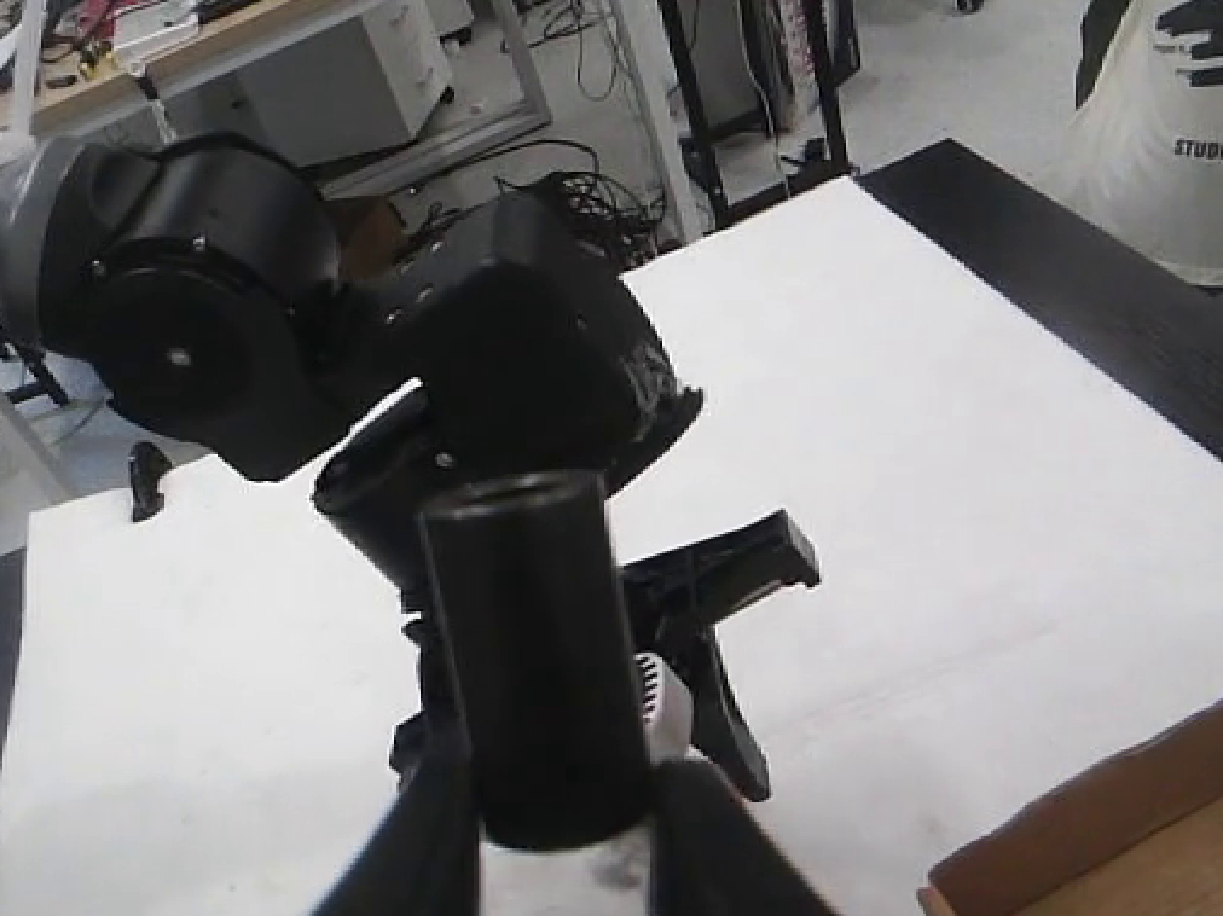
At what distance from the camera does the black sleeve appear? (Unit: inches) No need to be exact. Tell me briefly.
About 4 in from the camera.
